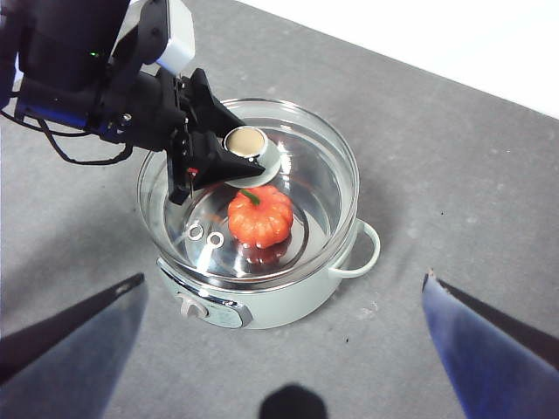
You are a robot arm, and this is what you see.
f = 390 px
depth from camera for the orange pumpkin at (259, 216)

roughly 45.8 centimeters

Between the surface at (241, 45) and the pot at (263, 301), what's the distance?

roughly 59.6 centimeters

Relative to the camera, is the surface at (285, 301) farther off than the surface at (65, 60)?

yes

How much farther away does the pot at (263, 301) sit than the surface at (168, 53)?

roughly 12.0 centimeters

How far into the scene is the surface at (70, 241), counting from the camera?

roughly 56.5 centimeters

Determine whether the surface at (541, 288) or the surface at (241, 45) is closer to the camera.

the surface at (541, 288)

